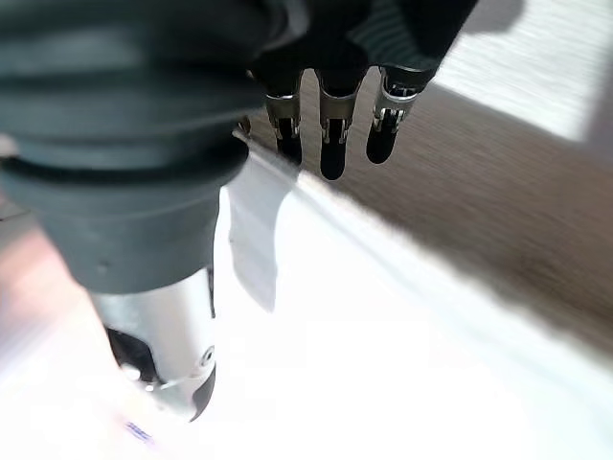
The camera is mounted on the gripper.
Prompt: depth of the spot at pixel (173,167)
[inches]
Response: 2 in

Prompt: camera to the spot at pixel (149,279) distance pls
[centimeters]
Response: 7 cm

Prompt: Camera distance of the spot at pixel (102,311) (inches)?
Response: 3 in

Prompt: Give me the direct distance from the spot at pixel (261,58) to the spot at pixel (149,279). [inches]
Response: 3 in

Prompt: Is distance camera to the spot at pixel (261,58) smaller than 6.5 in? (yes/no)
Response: Yes

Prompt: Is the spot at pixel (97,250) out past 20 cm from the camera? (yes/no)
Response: No

